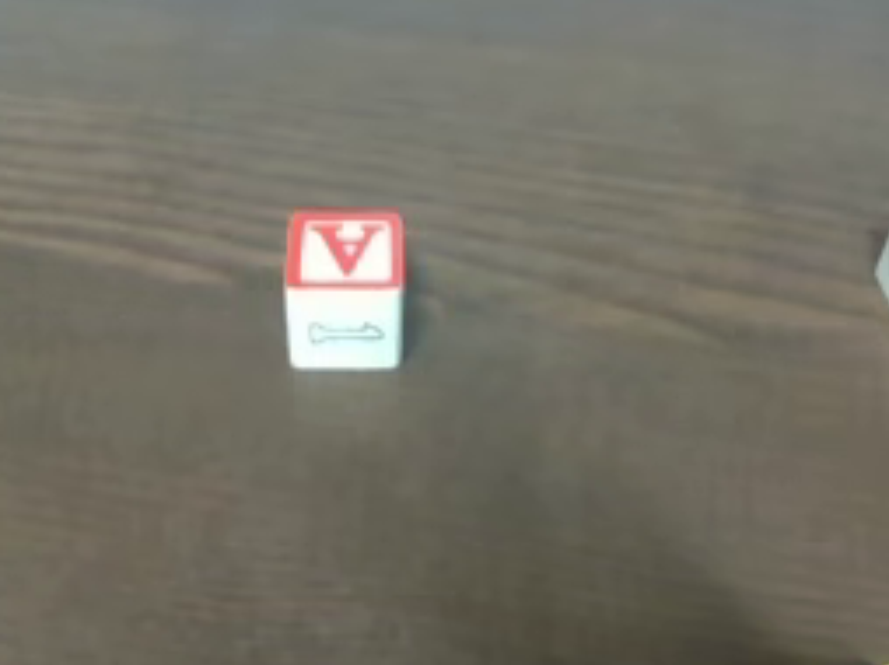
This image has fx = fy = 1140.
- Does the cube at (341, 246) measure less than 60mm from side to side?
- yes
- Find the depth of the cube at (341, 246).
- 298mm
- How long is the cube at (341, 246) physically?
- 42mm
